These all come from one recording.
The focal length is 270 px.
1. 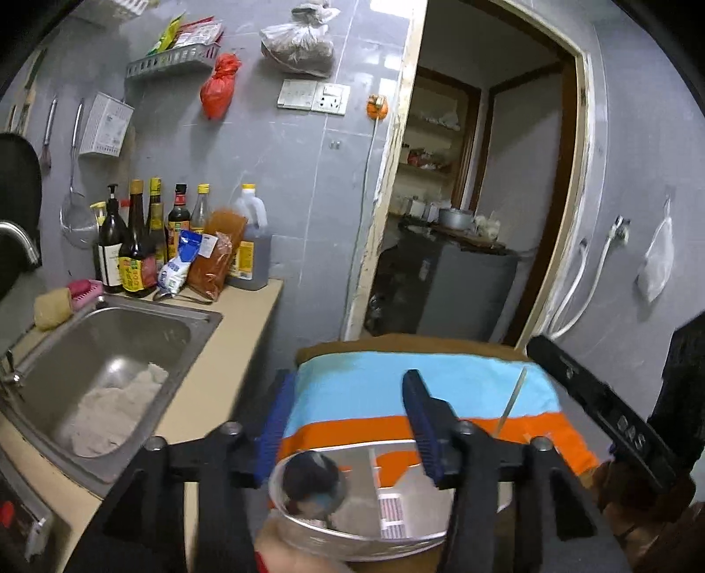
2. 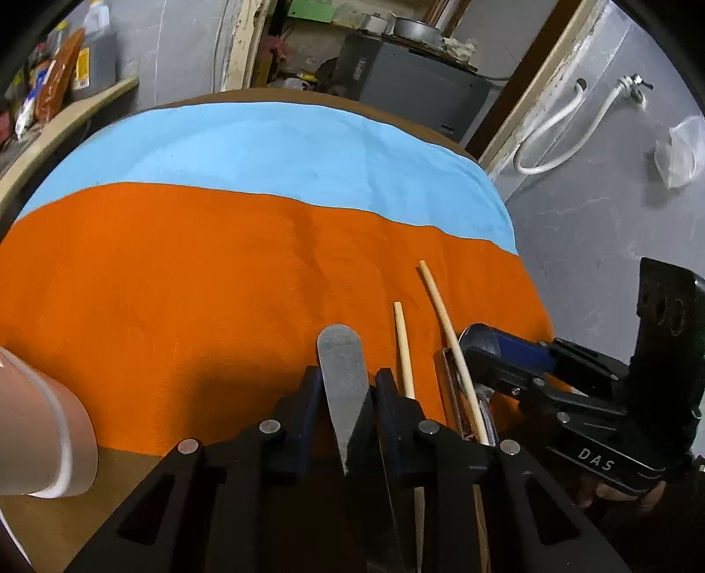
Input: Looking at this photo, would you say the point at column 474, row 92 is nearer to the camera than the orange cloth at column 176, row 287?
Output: No
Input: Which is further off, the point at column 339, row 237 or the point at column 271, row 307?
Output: The point at column 339, row 237
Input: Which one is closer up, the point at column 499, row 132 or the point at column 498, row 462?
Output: The point at column 498, row 462
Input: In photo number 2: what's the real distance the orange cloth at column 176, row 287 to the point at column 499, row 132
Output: 0.851 metres
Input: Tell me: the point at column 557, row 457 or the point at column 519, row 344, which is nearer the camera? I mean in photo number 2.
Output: The point at column 557, row 457
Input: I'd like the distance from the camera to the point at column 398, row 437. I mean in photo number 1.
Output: 0.315 metres
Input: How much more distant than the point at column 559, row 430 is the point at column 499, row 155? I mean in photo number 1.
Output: 1.030 metres
